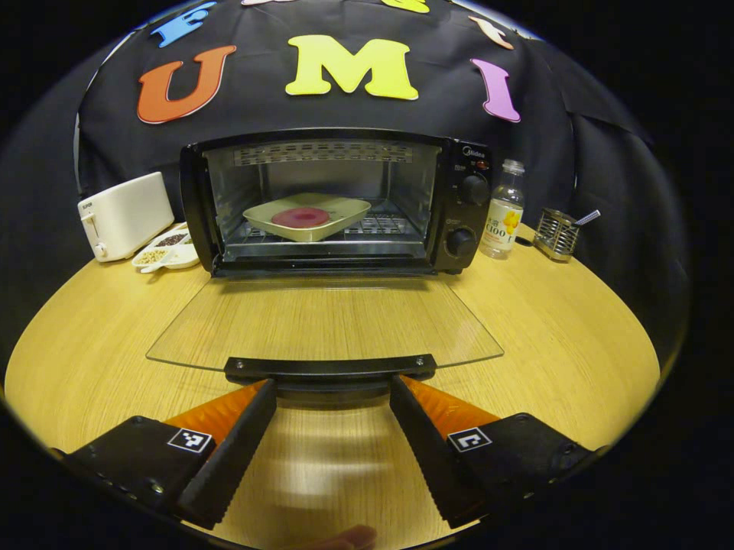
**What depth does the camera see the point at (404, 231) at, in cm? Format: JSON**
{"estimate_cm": 32.2}

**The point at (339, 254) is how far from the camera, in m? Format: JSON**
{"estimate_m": 0.280}

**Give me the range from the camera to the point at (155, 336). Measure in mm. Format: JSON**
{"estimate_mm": 181}

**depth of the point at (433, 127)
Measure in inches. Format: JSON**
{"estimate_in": 19.7}

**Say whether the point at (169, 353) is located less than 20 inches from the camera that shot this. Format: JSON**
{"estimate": true}

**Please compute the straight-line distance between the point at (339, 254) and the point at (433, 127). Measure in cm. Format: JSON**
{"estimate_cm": 50.5}

